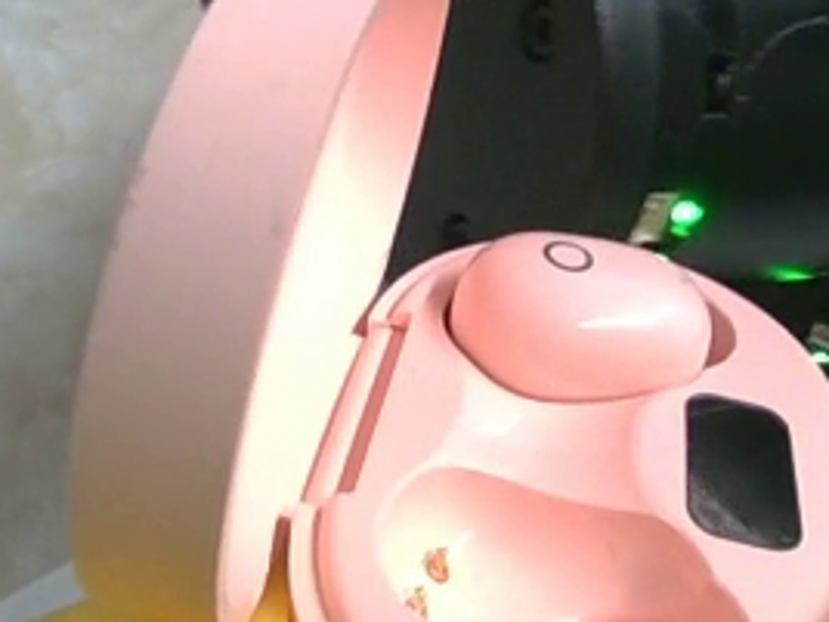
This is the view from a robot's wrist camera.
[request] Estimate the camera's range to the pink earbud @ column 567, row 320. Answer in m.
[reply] 0.09
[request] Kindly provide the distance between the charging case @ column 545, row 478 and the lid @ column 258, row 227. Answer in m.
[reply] 0.03
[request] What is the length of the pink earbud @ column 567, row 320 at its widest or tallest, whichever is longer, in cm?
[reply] 2
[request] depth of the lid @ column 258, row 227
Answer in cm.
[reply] 7
